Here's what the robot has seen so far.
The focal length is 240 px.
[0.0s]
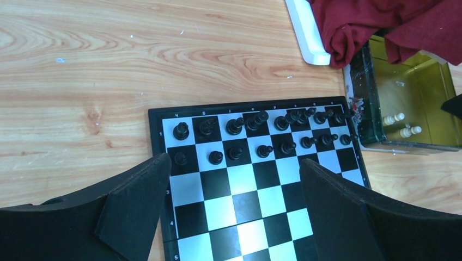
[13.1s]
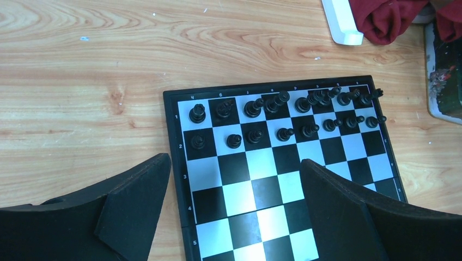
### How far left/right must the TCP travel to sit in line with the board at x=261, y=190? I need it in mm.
29 to the right

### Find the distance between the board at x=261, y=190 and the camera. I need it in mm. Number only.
253

